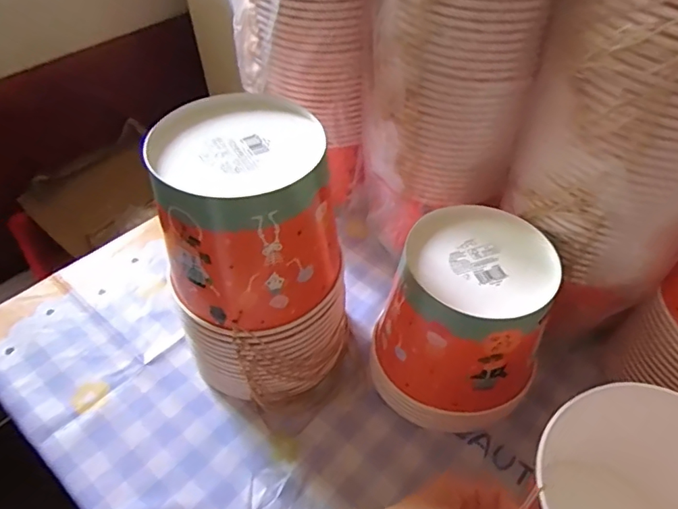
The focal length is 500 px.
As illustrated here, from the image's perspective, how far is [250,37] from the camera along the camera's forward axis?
21.32 inches

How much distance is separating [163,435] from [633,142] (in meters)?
0.479

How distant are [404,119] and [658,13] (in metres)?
0.214

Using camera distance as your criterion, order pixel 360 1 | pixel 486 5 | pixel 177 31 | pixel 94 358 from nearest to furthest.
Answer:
pixel 486 5
pixel 360 1
pixel 94 358
pixel 177 31

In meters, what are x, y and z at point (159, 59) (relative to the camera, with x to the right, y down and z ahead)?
(-0.387, -0.421, 1.118)

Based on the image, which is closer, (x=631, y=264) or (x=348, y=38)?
(x=631, y=264)

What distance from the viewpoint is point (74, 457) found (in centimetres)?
47.0

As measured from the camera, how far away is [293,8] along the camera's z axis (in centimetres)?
48.2

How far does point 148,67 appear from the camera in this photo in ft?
3.635

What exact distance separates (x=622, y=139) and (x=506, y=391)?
0.794ft

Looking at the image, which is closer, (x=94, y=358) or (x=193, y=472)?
(x=193, y=472)

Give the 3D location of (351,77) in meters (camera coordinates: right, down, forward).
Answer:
(0.014, -0.183, 0.525)

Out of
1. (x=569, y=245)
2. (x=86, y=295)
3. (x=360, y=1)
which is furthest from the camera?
(x=86, y=295)

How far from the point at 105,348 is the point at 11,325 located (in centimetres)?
11.1

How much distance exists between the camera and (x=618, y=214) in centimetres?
38.1

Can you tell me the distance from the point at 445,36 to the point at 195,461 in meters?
0.437

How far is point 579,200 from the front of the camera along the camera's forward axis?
0.404m

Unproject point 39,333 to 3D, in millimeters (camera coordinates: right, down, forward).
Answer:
(-329, 87, 562)

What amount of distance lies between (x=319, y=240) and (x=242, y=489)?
243 millimetres

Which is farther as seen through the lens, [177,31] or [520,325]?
[177,31]

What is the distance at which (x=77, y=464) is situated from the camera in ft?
1.531

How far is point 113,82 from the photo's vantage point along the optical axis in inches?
41.97

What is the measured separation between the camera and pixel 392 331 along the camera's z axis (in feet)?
1.510
